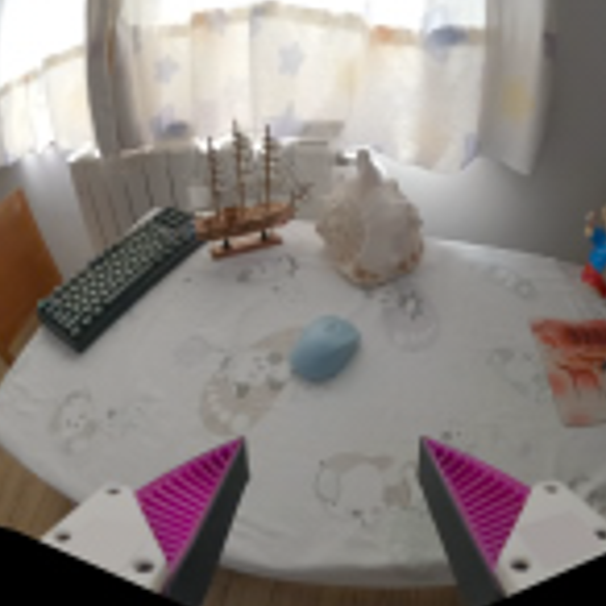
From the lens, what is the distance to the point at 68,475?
12.27 inches

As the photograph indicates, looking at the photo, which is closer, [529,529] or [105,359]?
[529,529]

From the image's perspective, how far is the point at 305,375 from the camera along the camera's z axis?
429mm

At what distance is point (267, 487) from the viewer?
0.33 m

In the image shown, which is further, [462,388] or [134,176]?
[134,176]

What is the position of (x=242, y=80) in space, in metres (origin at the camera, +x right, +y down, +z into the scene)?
(-0.149, -0.507, 0.713)

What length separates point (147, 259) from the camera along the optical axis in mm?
559

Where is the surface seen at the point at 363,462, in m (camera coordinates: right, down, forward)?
(0.060, 0.165, 0.347)

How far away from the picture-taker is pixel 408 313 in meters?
0.52

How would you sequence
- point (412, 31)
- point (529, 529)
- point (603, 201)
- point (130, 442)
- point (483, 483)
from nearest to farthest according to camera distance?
point (529, 529)
point (483, 483)
point (130, 442)
point (412, 31)
point (603, 201)

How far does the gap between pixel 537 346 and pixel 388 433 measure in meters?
0.28

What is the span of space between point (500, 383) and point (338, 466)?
0.24m

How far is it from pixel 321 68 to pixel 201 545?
86.2 centimetres

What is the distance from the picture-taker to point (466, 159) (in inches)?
26.61

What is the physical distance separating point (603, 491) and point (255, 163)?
67.8 centimetres

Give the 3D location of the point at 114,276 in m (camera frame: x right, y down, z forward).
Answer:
(-0.303, -0.043, 0.523)

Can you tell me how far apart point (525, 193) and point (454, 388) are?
2.078 ft

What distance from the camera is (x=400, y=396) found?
0.41 meters

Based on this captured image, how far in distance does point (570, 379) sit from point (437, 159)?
492 mm

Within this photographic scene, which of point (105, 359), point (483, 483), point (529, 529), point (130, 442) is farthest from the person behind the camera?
point (105, 359)

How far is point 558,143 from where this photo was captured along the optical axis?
2.118 ft

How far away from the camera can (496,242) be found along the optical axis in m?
0.87

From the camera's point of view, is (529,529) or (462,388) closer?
(529,529)
